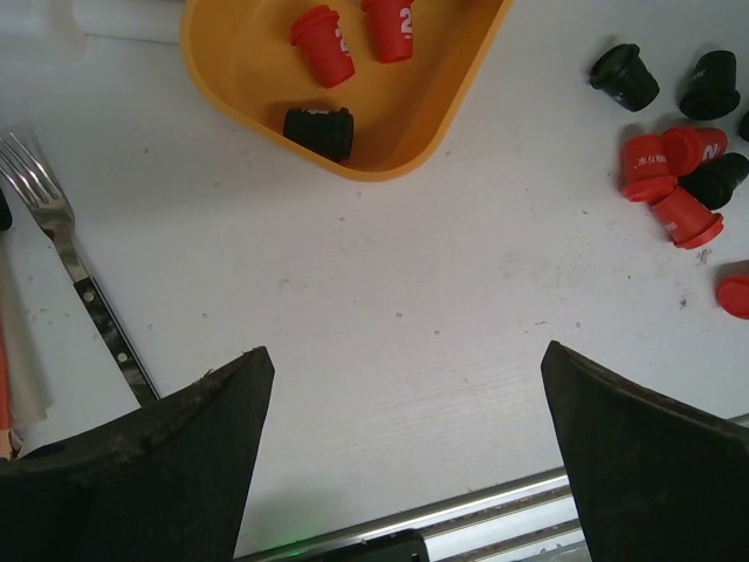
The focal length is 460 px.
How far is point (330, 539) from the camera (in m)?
0.347
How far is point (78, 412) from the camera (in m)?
0.318
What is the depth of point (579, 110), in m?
0.349
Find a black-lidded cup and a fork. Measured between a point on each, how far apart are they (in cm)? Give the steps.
Black-lidded cup: at (620, 73), depth ≈ 32.2 cm
Fork: at (35, 184), depth ≈ 30.5 cm
Difference in the image plane ≈ 41.2 cm
Depth difference = 32.2 − 30.5 = 1.7 cm
Straight-line distance = √(difference in the image plane² + depth difference²) = √(41.2² + 1.7²) = 41.2 cm
